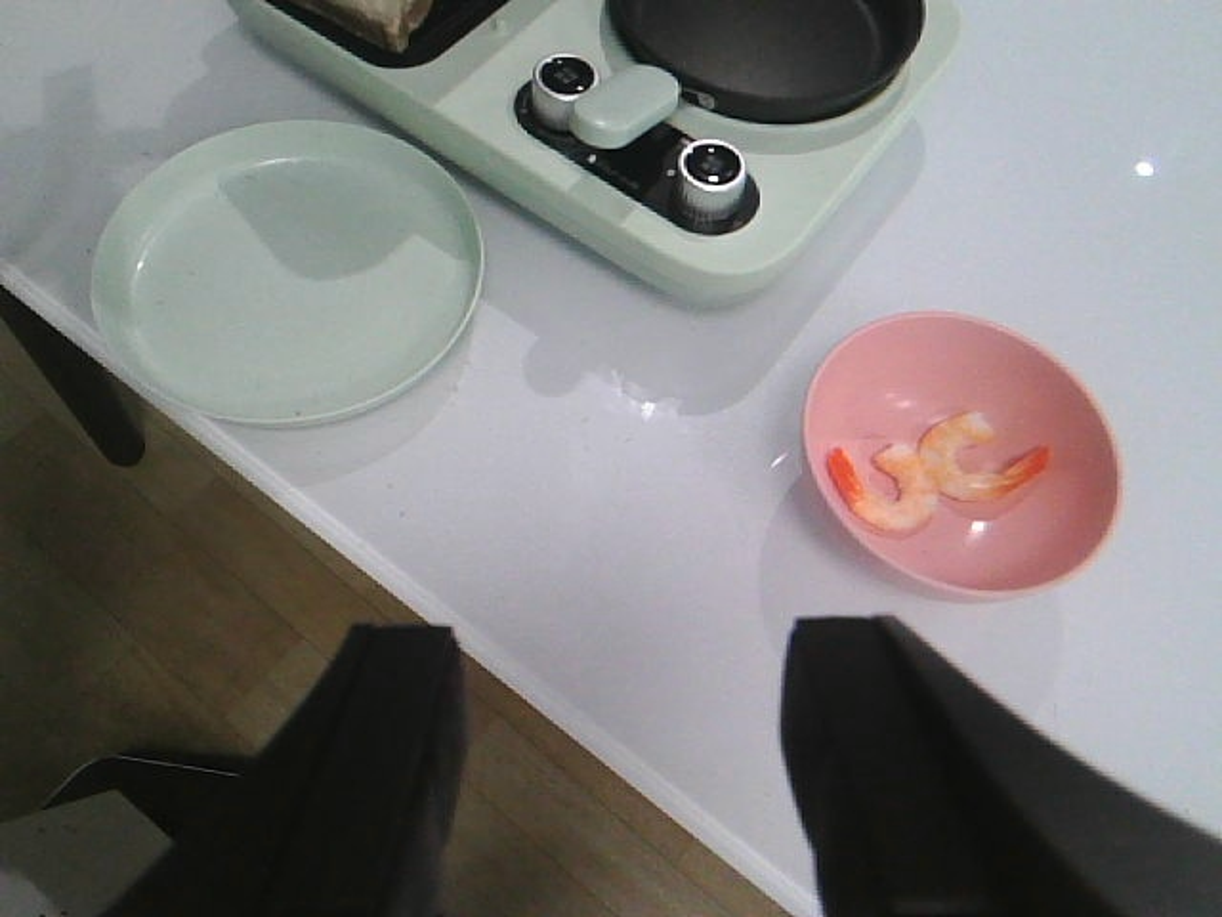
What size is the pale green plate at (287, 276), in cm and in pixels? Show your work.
Physical span ≈ 18.2 cm
Edges: (94, 273), (482, 273)
Span in pixels = 482 - 94 = 388 px
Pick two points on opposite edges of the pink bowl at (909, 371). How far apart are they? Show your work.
Physical span ≈ 13.1 cm
Edges: (826, 358), (1095, 550)
Span in pixels = sqrt((1095 - 826)^2 + (550 - 358)^2) = 330 px
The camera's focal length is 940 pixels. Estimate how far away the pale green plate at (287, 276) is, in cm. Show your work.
Depth = focal length * physical span / span in pixels = 940 * 18.2 / 388 = 44.1 cm
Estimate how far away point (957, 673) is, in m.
0.093
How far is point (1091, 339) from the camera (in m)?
0.497
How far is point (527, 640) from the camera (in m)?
0.402
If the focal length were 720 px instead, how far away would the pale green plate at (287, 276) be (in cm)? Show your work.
Depth = focal length * physical span / span in pixels = 720 * 18.2 / 388 = 33.8 cm
